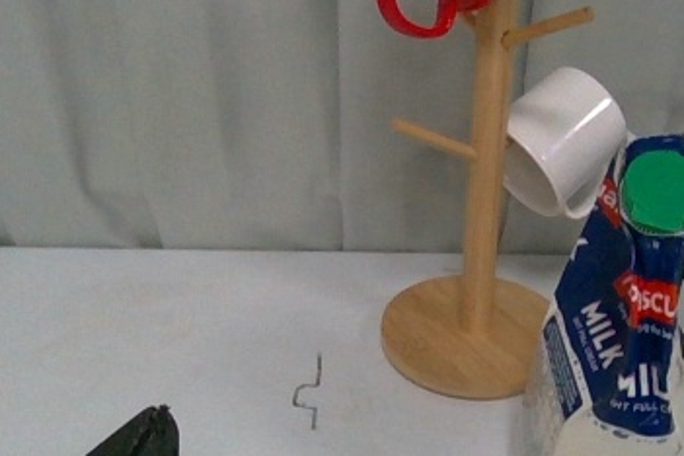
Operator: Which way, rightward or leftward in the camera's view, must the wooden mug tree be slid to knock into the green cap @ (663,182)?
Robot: rightward
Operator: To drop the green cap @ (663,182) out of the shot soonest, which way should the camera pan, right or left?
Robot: left
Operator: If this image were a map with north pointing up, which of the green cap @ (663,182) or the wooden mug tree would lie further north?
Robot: the green cap
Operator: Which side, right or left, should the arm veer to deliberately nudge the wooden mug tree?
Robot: right
